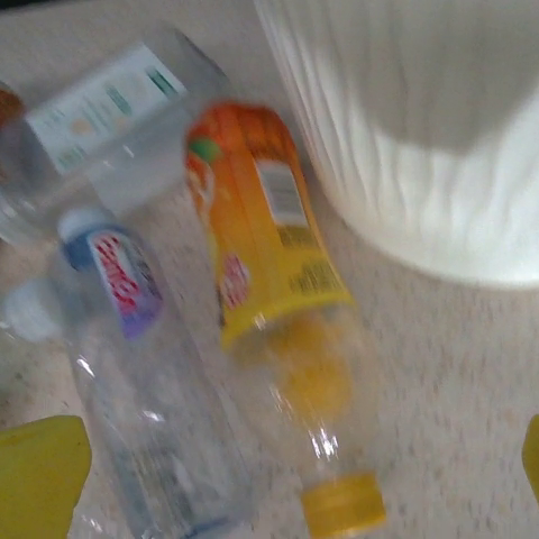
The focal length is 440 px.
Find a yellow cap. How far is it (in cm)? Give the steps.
Location: (343, 504)
Edges: (305, 519), (381, 494)
Apparent span = √((381 − 305)² + (519 − 494)²) = 80 px
Real span ≈ 2.9 cm
Depth = focal length × real span ÷ apparent span = 440 × 2.9 ÷ 80 = 15.9 cm
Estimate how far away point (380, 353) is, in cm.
22.0
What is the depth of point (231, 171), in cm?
20.9
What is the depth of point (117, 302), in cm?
20.4
